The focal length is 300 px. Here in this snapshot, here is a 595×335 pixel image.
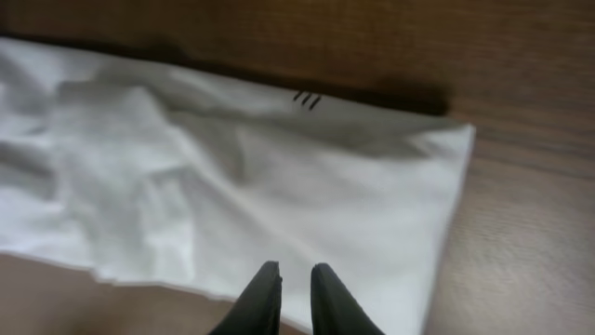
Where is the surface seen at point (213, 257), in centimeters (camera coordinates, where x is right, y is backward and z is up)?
(-5.1, -18.7, -5.6)

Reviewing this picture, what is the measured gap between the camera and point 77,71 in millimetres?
180

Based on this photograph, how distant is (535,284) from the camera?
0.170m

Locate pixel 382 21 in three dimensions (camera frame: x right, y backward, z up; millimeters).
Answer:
(42, -143, 69)

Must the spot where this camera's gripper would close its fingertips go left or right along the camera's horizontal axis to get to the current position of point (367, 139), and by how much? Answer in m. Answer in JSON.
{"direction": "right", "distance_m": 0.036}

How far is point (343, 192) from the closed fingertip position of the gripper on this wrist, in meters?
0.067

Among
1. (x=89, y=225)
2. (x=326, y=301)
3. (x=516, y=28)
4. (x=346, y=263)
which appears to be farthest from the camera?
(x=89, y=225)

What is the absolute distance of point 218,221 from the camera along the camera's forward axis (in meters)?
0.178

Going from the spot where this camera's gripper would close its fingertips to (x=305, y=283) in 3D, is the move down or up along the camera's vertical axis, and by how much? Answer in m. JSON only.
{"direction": "down", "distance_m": 0.034}

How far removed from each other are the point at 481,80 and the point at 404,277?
10.8 cm

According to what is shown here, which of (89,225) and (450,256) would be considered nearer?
(450,256)

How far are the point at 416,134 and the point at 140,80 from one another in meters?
0.154

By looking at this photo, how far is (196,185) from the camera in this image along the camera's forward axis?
0.574ft

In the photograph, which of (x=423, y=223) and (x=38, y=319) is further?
(x=38, y=319)

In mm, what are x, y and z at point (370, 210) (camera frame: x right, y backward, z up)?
(38, -153, -22)

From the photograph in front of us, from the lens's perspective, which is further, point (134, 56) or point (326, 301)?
point (134, 56)

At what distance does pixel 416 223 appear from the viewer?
151 millimetres

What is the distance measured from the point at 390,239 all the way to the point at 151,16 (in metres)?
0.179

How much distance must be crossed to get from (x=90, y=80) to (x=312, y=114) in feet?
0.445

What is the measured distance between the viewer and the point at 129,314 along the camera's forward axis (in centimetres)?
26.3

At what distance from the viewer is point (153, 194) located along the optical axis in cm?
18.2

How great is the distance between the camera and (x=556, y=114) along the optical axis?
14.0 centimetres

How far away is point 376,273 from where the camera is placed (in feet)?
0.542

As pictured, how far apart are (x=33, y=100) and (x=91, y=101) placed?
47mm

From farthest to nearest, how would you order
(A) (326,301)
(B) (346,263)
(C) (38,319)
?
(C) (38,319), (B) (346,263), (A) (326,301)

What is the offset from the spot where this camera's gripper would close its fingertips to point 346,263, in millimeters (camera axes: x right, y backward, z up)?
(29, -72, -19)

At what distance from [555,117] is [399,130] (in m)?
0.072
